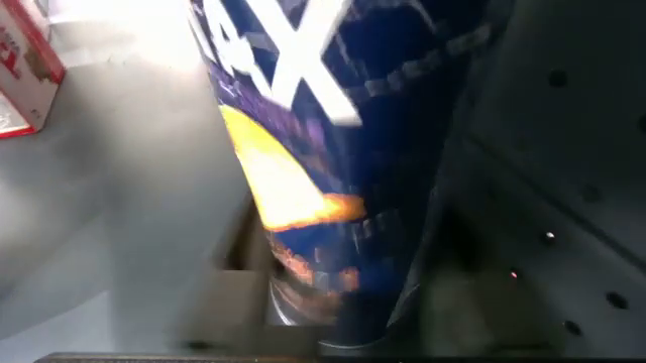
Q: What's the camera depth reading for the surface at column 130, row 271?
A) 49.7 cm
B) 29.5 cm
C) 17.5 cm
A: C
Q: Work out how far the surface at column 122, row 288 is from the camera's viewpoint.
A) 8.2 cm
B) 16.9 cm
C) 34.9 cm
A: B
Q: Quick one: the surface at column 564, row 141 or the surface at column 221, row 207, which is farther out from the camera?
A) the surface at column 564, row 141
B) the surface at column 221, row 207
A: B
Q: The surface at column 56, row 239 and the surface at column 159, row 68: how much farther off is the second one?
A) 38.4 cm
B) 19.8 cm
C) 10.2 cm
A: C
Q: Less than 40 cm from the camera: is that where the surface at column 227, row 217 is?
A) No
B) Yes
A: B
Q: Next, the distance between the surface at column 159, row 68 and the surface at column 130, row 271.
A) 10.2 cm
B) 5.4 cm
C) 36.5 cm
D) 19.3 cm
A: D
